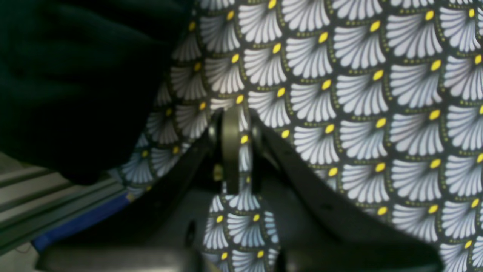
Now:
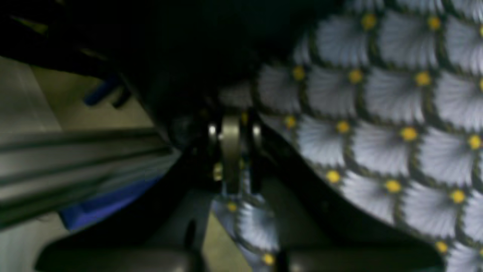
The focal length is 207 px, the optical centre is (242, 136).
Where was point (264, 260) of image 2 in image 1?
hidden
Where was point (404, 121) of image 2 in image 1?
[233, 90]
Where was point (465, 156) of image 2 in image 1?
[275, 103]
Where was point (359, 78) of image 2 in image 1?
[199, 68]
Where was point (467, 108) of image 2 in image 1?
[265, 71]
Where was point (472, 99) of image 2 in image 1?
[266, 64]
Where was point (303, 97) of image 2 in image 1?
[169, 91]
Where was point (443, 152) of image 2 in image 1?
[263, 104]
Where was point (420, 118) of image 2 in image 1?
[242, 85]
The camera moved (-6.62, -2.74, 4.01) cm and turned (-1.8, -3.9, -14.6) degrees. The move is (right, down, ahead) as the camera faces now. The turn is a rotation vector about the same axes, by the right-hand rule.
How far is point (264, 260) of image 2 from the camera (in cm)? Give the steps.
Same point in image 1: hidden, so can't triangulate
Depth ≈ 12.6 cm
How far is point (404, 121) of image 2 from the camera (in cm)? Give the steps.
Same point in image 1: (233, 90)
Lens distortion: small
With the camera's turn undone = (233, 90) rotated by (1.8, 3.9, 14.6) degrees = (260, 84)
Parallax in x = 260 - 404 = -144 px
Pixels from centre = 260 - 242 = 18 px
Depth = (focal length · move right - pixels from centre · move ahead) / parallax = (207 · (-6.62) - 18 · 4.01) / (-144) = (-1370.34 - 72.18) / (-144) = -1442.52 / (-144) = 10.0 cm
